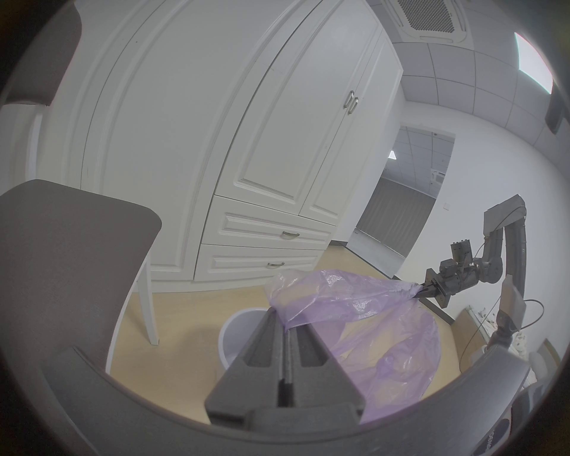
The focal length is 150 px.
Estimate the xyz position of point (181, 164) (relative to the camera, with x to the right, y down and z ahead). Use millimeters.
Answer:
(-283, -177, 355)

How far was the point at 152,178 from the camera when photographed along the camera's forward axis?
0.324 meters

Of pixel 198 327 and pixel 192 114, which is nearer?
pixel 192 114

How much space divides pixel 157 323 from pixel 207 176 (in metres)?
0.529

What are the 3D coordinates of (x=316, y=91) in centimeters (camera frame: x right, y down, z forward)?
(12.2, -51.7, 45.4)

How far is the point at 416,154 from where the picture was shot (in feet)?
10.067

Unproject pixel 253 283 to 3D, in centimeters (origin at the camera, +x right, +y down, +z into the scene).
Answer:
(-16.5, 28.8, 78.4)

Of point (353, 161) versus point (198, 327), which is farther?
point (353, 161)

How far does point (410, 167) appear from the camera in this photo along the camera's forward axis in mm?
3786

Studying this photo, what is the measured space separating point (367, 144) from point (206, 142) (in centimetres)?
86.0

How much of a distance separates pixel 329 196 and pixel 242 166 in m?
0.501

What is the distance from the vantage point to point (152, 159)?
11.88 inches

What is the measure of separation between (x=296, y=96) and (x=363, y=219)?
618.9cm

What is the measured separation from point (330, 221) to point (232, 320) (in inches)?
30.28

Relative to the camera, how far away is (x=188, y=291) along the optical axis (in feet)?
1.868

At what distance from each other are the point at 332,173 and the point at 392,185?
20.516 ft

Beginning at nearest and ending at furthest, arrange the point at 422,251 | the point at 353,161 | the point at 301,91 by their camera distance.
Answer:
the point at 301,91
the point at 353,161
the point at 422,251

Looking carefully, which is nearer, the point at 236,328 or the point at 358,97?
the point at 236,328

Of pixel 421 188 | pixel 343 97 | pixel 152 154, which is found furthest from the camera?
pixel 421 188

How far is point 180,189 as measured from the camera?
385mm

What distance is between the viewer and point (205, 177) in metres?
0.414

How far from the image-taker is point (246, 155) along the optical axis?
45.3 centimetres

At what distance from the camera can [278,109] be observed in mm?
425
